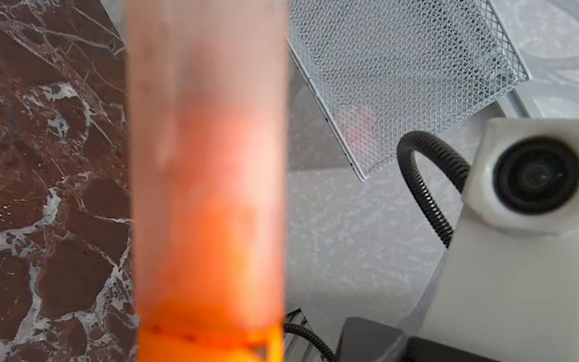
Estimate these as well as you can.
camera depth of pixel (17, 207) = 12.2 inches
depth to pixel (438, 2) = 23.3 inches
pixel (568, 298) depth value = 5.5 inches
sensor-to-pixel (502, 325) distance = 5.5 inches
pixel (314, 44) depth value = 24.7 inches
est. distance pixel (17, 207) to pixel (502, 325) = 13.1 inches
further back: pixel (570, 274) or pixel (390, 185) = Pixel (390, 185)
